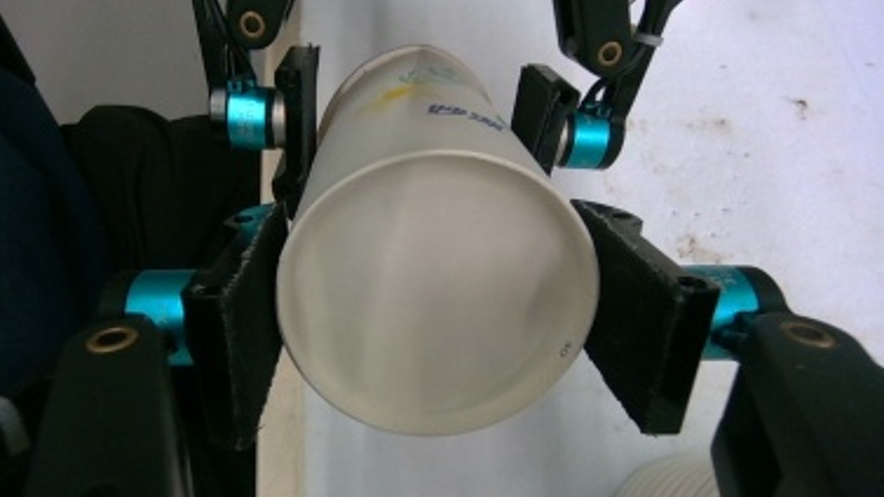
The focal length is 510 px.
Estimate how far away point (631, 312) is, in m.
0.08
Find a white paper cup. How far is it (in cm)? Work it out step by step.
Location: (437, 277)
Endpoints: (289, 351), (537, 166)
Span in pixels = sqrt((537 - 289)^2 + (351 - 166)^2) = 309 px
Actual span ≈ 5.0 cm
Depth = focal length * actual span / span in pixels = 510 * 5.0 / 309 = 8.3 cm
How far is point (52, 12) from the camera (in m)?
1.01
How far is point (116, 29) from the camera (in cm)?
100.7
